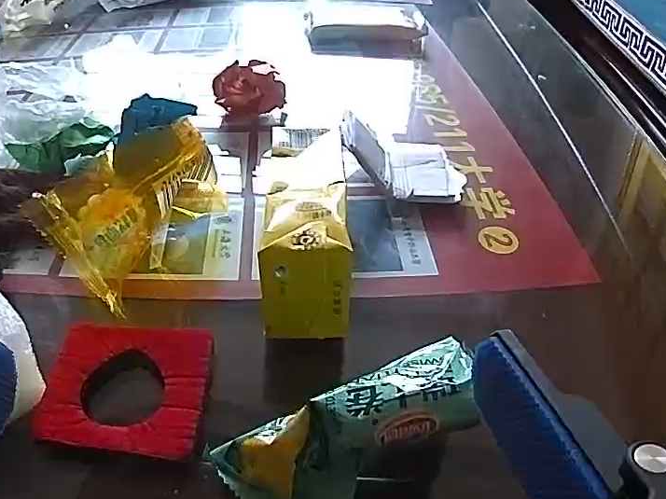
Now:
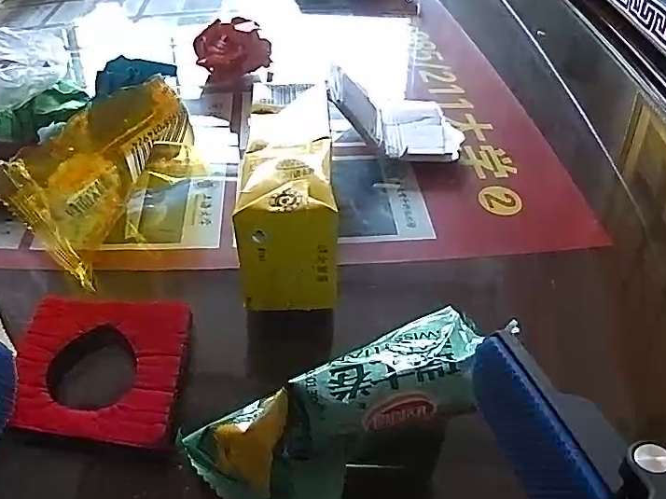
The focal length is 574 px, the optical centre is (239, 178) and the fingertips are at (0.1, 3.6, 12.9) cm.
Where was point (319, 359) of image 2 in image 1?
[335, 382]
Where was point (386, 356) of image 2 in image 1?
[396, 379]
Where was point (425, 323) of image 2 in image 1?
[430, 350]
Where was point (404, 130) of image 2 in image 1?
[410, 172]
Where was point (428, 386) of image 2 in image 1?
[432, 406]
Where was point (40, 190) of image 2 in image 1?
[74, 222]
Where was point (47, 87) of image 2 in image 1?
[74, 121]
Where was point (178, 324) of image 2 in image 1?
[202, 349]
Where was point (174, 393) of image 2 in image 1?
[200, 411]
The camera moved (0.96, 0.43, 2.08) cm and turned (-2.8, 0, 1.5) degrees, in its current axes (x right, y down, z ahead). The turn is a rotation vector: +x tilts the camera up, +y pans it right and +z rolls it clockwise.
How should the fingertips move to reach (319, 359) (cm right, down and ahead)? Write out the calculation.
In image 1: (335, 382)
Lens distortion: too large to triangulate
Estimated depth ≈ 20.9 cm
Right of the camera ≈ 3.0 cm
Down from the camera ≈ 6.9 cm
From the fingertips = (right, down, depth) - fingertips = (3.0, 6.9, 20.9) - (0.1, 3.6, 12.9) = (2.9, 3.3, 8.0) cm
Would the fingertips close on that exact spot? no
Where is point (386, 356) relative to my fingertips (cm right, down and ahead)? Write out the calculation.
In image 1: (396, 379)
Lens distortion: too large to triangulate
Estimated depth ≈ 14.2 cm
Right of the camera ≈ 3.9 cm
Down from the camera ≈ 4.7 cm
From the fingertips = (right, down, depth) - fingertips = (3.9, 4.7, 14.2) - (0.1, 3.6, 12.9) = (3.8, 1.1, 1.3) cm
Would the fingertips close on that exact spot? maybe
